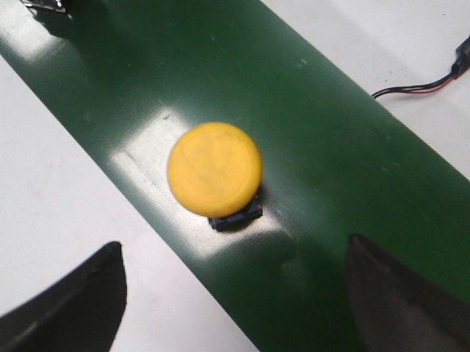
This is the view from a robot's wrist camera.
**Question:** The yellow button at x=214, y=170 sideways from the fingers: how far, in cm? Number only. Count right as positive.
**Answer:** -1.1

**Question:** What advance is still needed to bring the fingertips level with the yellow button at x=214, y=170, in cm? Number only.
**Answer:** 4.0

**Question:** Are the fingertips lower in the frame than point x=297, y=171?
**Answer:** yes

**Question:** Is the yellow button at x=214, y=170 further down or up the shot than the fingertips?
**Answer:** up

